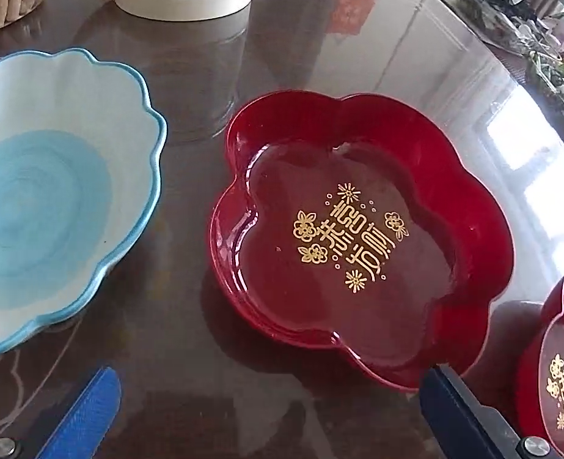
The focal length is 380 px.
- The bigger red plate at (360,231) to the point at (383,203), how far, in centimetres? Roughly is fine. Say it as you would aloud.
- Three centimetres
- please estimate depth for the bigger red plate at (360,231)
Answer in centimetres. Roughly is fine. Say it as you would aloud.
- Twenty-two centimetres
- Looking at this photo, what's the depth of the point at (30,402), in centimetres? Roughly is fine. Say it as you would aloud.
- Fourteen centimetres
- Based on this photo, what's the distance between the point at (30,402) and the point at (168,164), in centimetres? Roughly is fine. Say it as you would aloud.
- Sixteen centimetres
